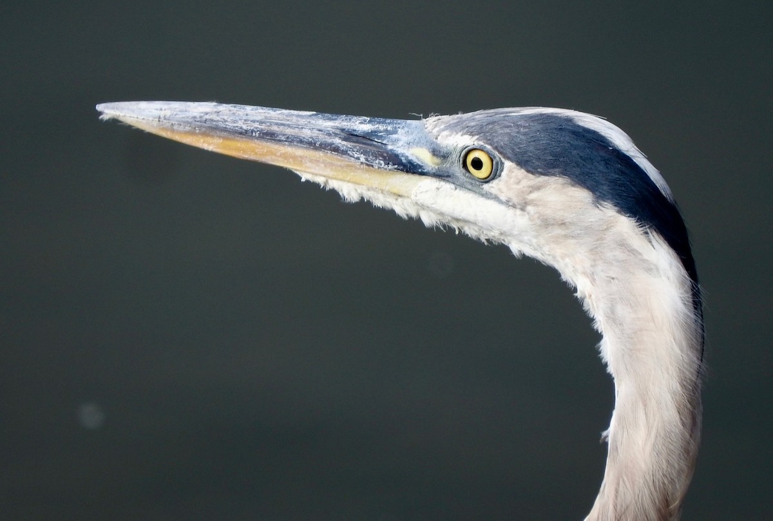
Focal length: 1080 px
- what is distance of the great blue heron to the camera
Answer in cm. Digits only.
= 46.5
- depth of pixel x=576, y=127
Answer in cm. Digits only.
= 45.6
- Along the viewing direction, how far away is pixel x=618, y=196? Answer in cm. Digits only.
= 44.3
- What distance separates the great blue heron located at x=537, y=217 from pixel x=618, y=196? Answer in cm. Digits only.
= 3.8
